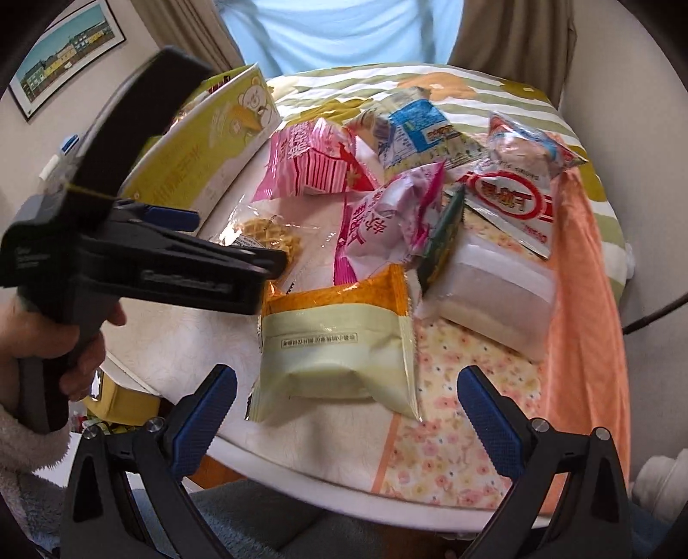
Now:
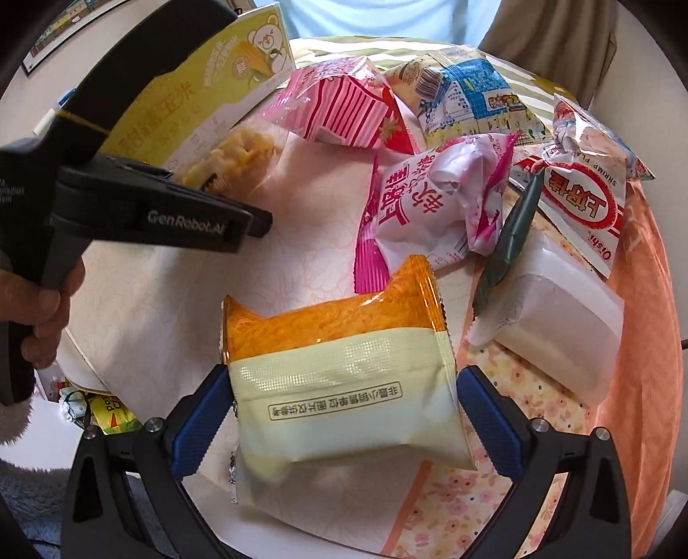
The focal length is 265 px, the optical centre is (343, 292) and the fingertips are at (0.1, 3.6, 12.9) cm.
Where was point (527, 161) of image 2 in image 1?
[465, 177]
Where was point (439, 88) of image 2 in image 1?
[389, 132]
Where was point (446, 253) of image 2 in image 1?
[397, 259]
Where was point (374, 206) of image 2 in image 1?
[345, 233]
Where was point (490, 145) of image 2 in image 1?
[422, 175]
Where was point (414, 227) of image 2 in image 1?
[371, 244]
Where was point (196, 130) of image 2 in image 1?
[208, 183]
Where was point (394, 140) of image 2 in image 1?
[358, 184]
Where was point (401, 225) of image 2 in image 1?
[361, 244]
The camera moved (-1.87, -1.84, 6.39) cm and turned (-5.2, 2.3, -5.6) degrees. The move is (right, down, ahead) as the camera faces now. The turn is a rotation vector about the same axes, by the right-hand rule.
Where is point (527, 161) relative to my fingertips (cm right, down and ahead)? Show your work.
Same point in image 1: (465, 177)
Lens distortion: too large to triangulate
Depth ≈ 13.2 cm
Right of the camera ≈ 12.7 cm
Down from the camera ≈ -9.0 cm
Offset = (right, down, depth) − fingertips = (12.7, -9.0, 13.2) − (0.1, 3.6, 12.9) = (12.6, -12.6, 0.3) cm
Between the fingers? no
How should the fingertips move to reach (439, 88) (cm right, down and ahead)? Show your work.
Same point in image 1: (389, 132)
Lens distortion: too large to triangulate
Depth ≈ 14.0 cm
Right of the camera ≈ 7.0 cm
Down from the camera ≈ -14.8 cm
Offset = (right, down, depth) − fingertips = (7.0, -14.8, 14.0) − (0.1, 3.6, 12.9) = (6.9, -18.4, 1.1) cm
Between the fingers? no
